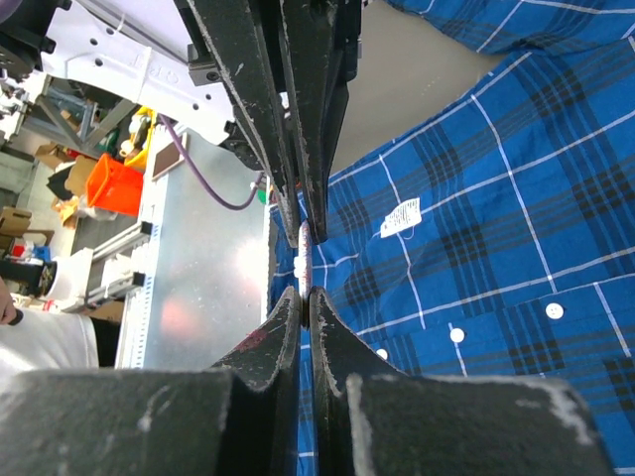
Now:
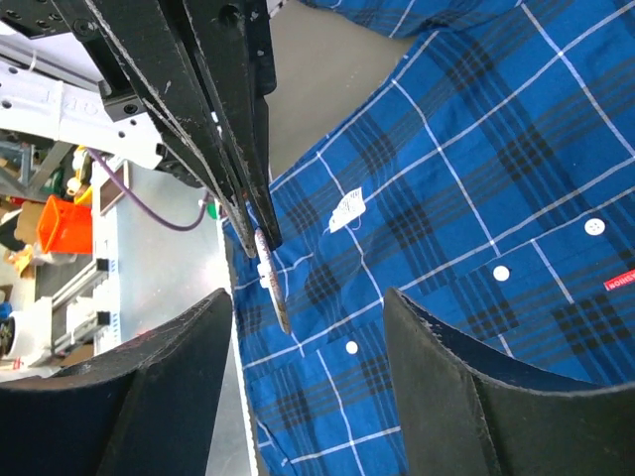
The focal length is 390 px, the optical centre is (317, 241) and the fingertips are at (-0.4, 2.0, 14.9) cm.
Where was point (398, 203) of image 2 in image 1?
[456, 220]
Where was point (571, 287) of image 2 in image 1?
[631, 339]
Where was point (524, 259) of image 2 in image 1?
[582, 301]
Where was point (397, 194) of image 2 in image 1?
[457, 211]
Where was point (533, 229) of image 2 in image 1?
[598, 272]
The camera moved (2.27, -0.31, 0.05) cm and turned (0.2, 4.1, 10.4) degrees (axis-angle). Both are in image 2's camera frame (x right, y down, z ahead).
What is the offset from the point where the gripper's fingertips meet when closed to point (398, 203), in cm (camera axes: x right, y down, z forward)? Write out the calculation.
Same point in image 1: (456, 220)
Lens distortion: small
With the camera's turn undone = (456, 220) rotated by (-0.2, -4.1, -10.4) degrees = (420, 200)
Disparity in x = 420 - 398 = 22 px
Pixels from centre = 420 - 317 = 103 px
Depth = (focal length * move right - pixels from centre * move ahead) / disparity = (390 * 2.27 - 103 * 0.05) / 22 = (885.3 - 5.15) / 22 = 880.15 / 22 = 40.0 cm
Right of the camera = (x - centre x) * depth / focal length = (398 - 317) * 40.0 / 390 = 8.3 cm
Down from the camera = (y - centre y) * depth / focal length = (203 - 241) * 40.0 / 390 = -3.9 cm
Offset = (right, down, depth) - fingertips = (8.3, -3.9, 40.0) - (-0.4, 2.0, 14.9) = (8.7, -5.9, 25.1) cm
Between the fingers? no
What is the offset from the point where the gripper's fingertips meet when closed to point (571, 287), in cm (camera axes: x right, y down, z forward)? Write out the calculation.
Same point in image 1: (631, 339)
Lens distortion: small
With the camera's turn undone = (631, 339) rotated by (-0.2, -4.1, -10.4) degrees = (599, 282)
Disparity in x = 599 - 571 = 28 px
Pixels from centre = 599 - 317 = 282 px
Depth = (focal length * move right - pixels from centre * move ahead) / disparity = (390 * 2.27 - 282 * 0.05) / 28 = (885.3 - 14.1) / 28 = 871.2 / 28 = 31.1 cm
Right of the camera ~ 20.6 cm
Down from the camera ~ 3.7 cm
Offset = (right, down, depth) - fingertips = (20.6, 3.7, 31.1) - (-0.4, 2.0, 14.9) = (21.0, 1.7, 16.2) cm
Between the fingers? no
